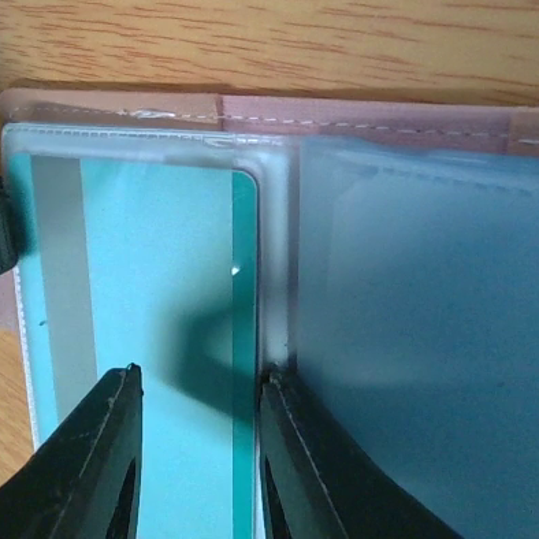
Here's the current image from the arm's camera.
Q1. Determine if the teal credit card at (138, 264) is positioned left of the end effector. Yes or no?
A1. yes

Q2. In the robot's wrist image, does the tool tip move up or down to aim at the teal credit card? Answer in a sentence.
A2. To face the teal credit card head-on, the arm should shift in its camera frame up.

